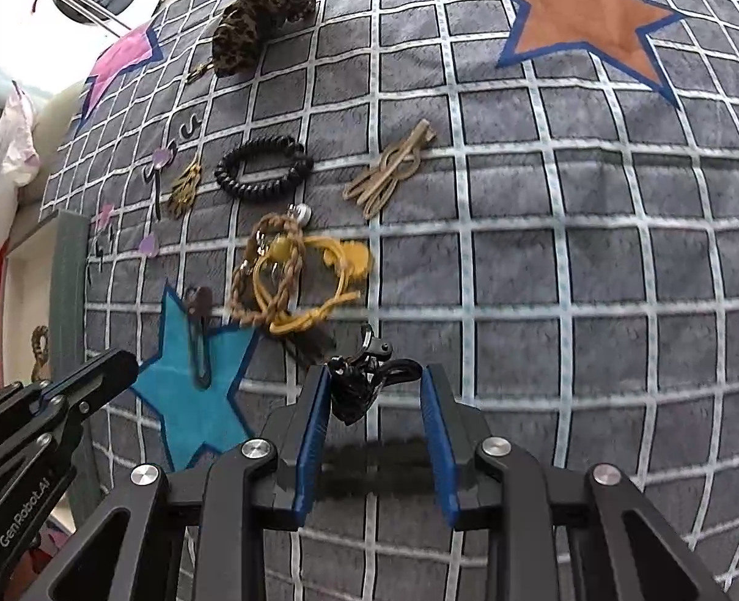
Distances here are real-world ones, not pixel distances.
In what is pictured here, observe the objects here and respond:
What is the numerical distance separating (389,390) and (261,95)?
0.200 meters

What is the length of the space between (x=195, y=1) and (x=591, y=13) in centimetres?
38.6

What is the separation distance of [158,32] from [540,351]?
1.550 ft

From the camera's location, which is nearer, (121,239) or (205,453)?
(205,453)

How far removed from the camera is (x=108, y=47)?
342 millimetres

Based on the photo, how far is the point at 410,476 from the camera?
158 mm

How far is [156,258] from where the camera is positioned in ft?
0.756

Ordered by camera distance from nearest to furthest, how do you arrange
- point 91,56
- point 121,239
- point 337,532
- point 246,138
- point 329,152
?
point 337,532, point 329,152, point 246,138, point 121,239, point 91,56

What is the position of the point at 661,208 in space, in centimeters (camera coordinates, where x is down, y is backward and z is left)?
(-4.1, -13.4, -13.8)

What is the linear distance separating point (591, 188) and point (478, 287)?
0.072m

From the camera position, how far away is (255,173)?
0.679 feet

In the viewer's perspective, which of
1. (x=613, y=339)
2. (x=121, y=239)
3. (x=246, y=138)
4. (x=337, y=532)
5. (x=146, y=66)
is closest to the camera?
(x=613, y=339)

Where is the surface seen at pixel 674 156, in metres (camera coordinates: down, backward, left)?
(-0.070, -0.132, -0.153)

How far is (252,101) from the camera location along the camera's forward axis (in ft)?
0.715

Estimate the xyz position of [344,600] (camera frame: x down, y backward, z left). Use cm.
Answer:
(16.9, -16.1, 1.4)

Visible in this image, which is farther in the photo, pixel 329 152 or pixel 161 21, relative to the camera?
pixel 161 21

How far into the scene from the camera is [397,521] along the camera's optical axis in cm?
16.0

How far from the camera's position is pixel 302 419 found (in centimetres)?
8.7

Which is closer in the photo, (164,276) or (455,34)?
(455,34)

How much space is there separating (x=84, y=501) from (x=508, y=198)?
38.0 cm

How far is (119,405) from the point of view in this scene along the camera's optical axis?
0.759 feet

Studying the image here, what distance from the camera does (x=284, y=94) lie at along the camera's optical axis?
0.688 ft

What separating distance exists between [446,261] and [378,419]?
0.079 meters
